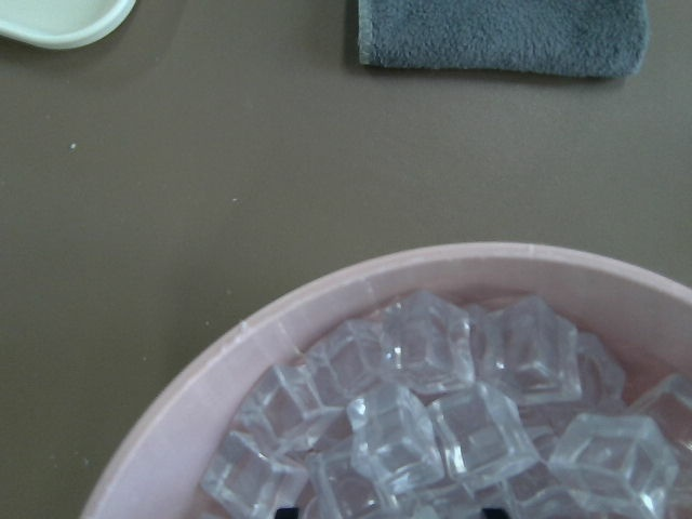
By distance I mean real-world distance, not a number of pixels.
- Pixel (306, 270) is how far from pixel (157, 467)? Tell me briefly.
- Looks like 11 cm.
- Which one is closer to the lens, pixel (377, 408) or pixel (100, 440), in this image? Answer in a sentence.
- Pixel (377, 408) is in front.
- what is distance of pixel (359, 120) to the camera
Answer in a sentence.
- I'd say 22 cm.
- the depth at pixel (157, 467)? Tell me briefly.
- 13 cm.
